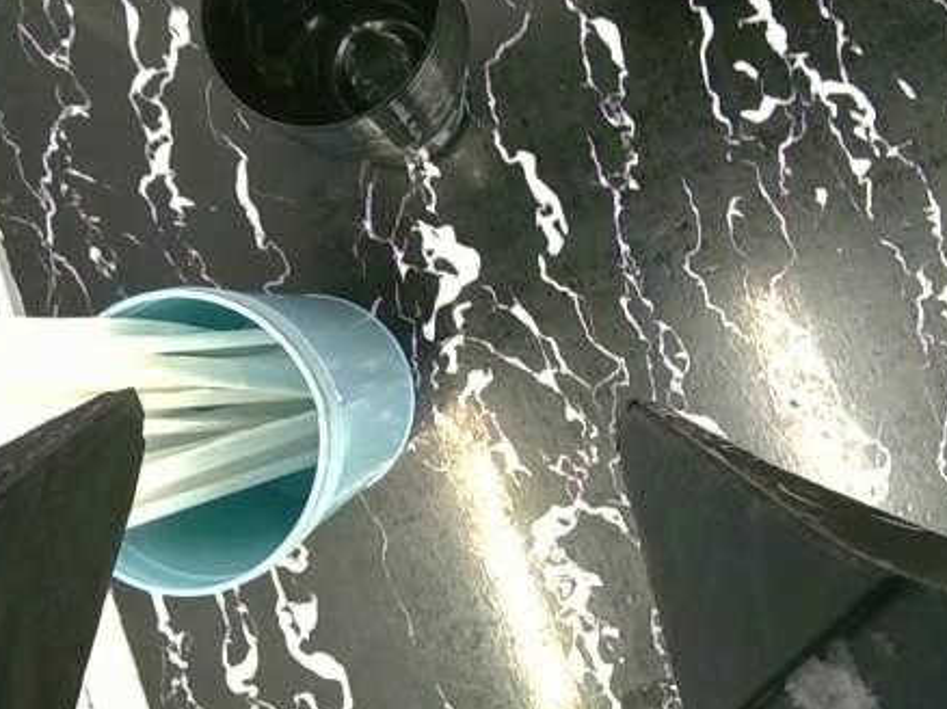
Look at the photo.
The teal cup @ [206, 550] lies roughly 0.194m from the fingertips.
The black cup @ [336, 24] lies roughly 0.263m from the fingertips.
